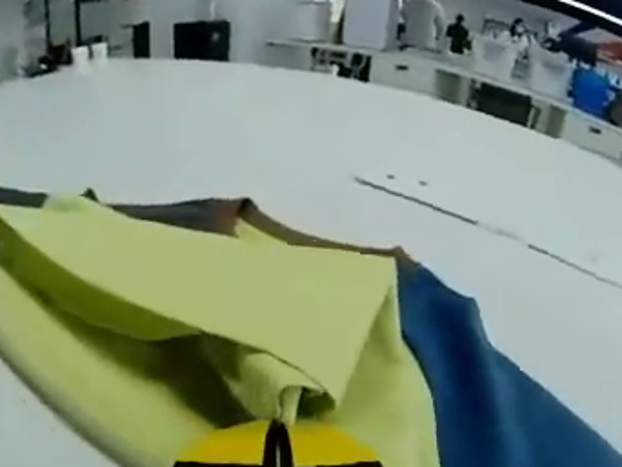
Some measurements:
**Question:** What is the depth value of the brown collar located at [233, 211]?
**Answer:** 29.0 cm

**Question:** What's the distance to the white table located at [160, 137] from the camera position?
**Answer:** 45.3 cm

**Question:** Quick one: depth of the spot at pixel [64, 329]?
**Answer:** 17.0 cm

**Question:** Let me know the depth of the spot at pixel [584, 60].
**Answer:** 400.7 cm

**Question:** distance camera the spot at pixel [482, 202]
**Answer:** 37.2 cm

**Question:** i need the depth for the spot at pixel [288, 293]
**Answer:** 17.4 cm

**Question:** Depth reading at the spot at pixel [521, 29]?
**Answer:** 475.5 cm

